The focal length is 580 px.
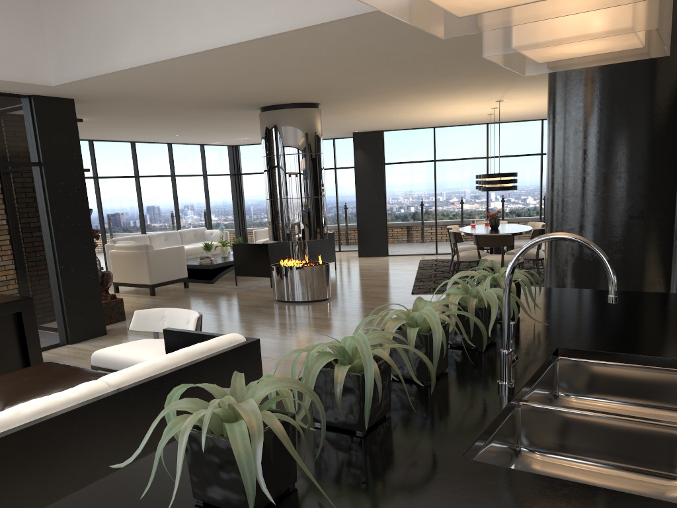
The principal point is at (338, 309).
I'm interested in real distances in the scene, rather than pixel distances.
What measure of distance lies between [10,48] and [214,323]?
142 inches

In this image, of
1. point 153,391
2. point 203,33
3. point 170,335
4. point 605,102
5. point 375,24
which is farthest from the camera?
point 203,33

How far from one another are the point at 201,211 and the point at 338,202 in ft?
10.8

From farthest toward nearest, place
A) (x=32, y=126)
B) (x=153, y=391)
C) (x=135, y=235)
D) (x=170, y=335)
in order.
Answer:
(x=135, y=235)
(x=32, y=126)
(x=170, y=335)
(x=153, y=391)

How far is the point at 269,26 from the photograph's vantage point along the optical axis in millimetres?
4292

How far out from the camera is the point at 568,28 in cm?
189

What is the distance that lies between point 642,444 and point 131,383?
88.1 inches

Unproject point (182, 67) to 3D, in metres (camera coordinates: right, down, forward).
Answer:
(-1.40, -2.17, 5.22)

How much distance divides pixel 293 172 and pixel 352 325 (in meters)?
2.47

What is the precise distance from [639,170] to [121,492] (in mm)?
3554

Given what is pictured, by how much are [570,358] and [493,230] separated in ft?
26.2

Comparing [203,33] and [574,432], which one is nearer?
[574,432]

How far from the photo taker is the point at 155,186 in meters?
12.6

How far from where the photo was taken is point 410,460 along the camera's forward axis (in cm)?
120

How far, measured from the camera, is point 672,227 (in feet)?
12.5

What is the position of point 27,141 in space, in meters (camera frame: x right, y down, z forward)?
(-3.33, -1.80, 6.24)

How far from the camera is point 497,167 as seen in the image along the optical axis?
12408mm

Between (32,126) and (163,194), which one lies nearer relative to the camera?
(32,126)

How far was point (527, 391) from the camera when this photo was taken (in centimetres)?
163

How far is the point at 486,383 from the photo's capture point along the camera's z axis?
1.63 metres

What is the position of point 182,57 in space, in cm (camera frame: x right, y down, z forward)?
(-130, -210, 486)

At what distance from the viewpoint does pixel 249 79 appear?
5987mm

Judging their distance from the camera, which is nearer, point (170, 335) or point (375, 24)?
point (170, 335)
